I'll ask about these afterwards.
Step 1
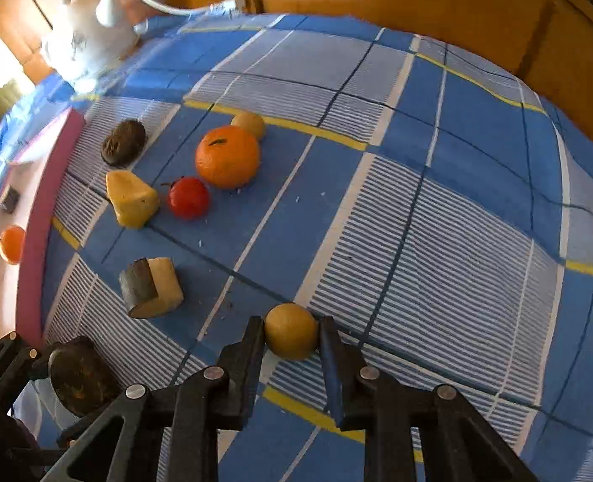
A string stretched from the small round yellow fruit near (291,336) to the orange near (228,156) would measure 98 millimetres.
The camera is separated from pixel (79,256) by 154 millimetres.
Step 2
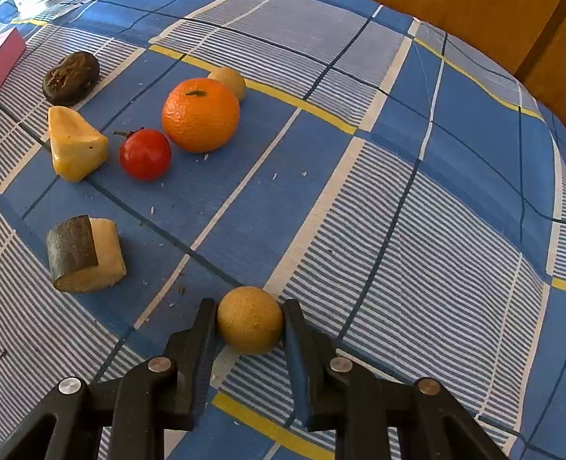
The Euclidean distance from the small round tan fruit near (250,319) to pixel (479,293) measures 128 millimetres.
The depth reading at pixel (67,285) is 95 millimetres.
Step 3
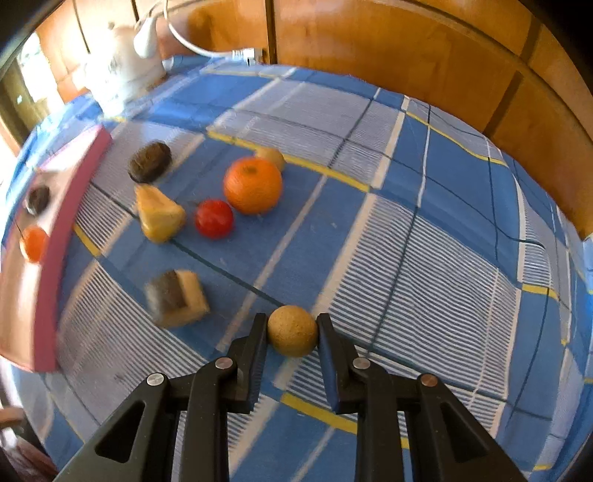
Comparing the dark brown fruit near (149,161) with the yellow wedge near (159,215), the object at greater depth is the dark brown fruit.
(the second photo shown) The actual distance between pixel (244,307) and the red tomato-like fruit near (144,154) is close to 84 millimetres.
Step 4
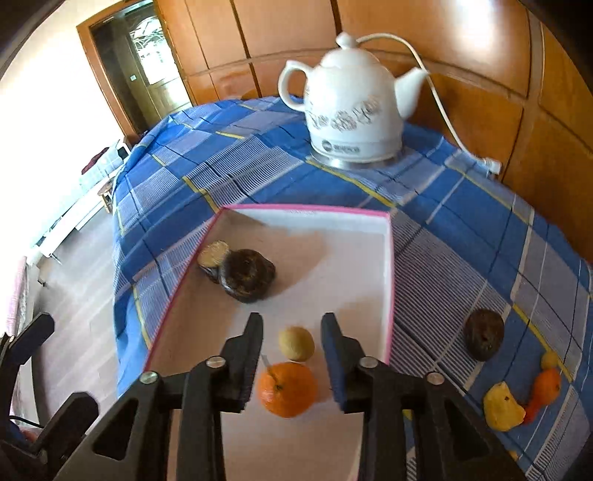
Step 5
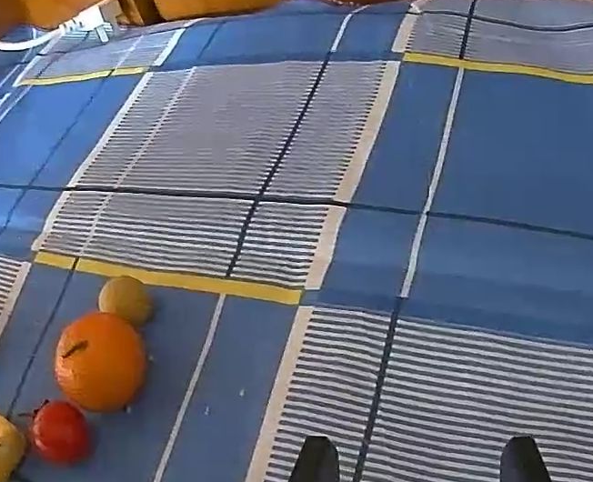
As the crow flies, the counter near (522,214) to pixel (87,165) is 251 millimetres.
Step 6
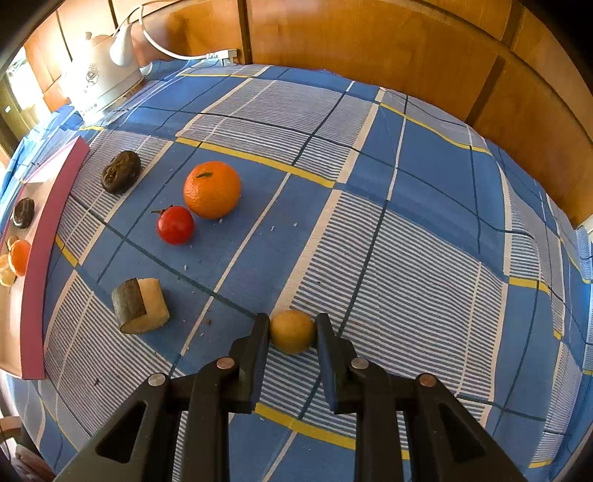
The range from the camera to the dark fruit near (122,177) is 151 millimetres.
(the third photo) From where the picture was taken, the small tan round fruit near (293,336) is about 103 millimetres away.
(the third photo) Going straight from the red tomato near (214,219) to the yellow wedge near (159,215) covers 36 millimetres.
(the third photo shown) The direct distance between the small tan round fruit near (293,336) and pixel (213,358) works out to 54 millimetres.
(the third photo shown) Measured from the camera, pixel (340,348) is 88 millimetres away.
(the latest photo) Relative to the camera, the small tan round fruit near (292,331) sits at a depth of 106 millimetres.
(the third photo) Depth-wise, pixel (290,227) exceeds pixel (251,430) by 53 millimetres.
